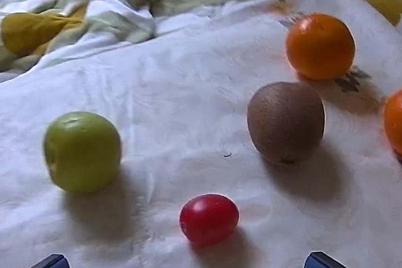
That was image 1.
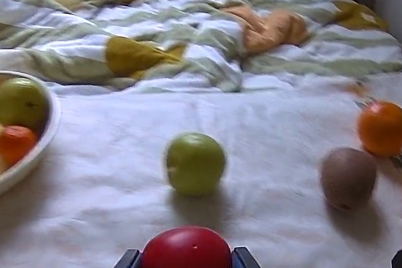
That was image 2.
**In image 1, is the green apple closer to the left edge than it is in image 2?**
Yes

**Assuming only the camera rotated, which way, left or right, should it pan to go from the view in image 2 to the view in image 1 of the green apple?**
Right

